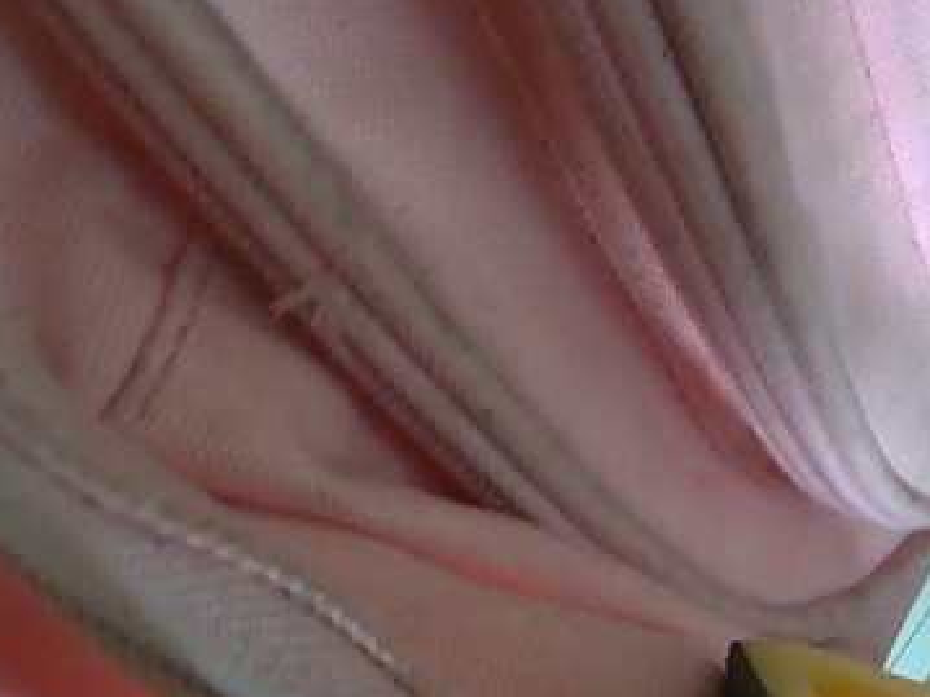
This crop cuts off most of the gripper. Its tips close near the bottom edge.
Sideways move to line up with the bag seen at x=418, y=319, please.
Just about 0.5 inches to the left.

